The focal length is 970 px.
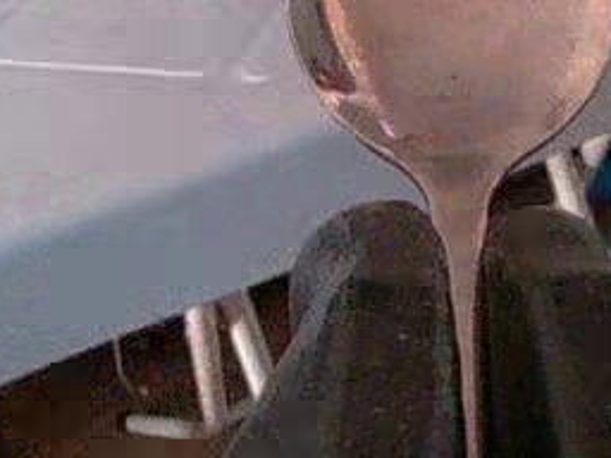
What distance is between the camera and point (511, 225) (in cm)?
10.0

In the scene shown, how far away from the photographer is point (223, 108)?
0.258 m

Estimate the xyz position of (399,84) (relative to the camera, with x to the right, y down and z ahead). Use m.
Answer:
(0.011, -0.017, 0.114)

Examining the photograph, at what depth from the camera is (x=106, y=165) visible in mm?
244

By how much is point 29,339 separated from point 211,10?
0.441 ft

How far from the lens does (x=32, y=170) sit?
0.812 ft

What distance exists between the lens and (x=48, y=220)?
0.739 feet

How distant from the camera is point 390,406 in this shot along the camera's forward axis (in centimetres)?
6.5

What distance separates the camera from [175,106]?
0.264 metres

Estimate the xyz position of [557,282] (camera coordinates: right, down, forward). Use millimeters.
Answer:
(20, 4, 76)

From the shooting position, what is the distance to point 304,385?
6.9cm

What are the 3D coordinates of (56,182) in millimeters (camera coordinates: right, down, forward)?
(-61, -12, 241)

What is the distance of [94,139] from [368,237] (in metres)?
0.177

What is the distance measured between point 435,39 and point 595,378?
0.191 feet

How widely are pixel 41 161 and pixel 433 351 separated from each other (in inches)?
7.77

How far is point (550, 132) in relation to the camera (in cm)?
11.2
